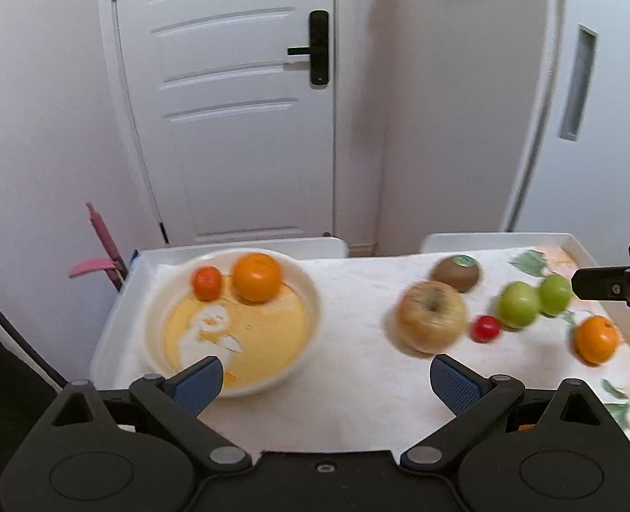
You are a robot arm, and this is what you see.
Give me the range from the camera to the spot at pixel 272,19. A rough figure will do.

~90 cm

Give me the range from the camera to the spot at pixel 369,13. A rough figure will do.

~90 cm

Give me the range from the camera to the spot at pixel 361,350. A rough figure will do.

~33 cm

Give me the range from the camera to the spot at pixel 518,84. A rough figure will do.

~39 cm

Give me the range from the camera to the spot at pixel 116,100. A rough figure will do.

~99 cm

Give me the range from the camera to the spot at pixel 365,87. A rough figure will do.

~107 cm

